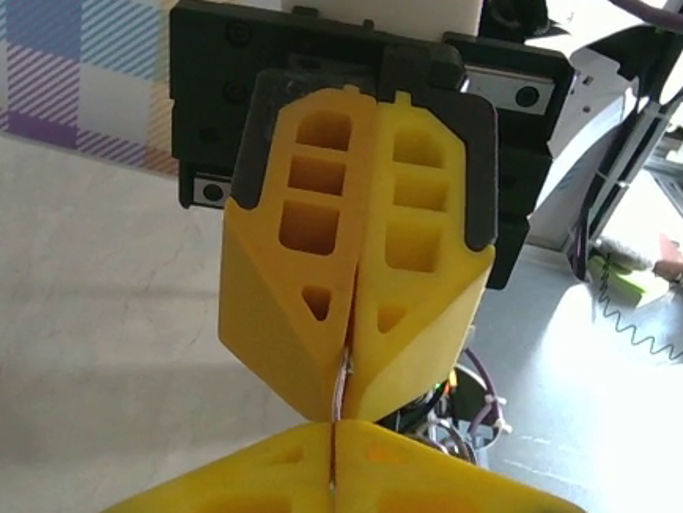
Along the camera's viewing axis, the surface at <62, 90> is 73.8 centimetres out.
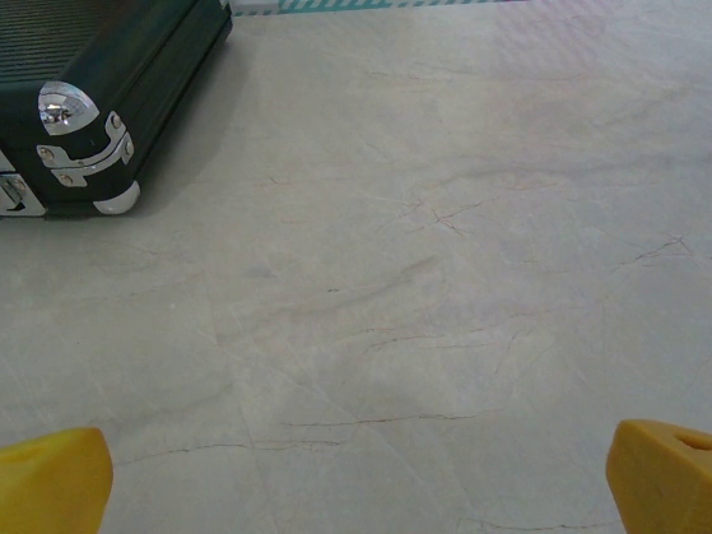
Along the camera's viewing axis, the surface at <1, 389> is 19.2 centimetres out.
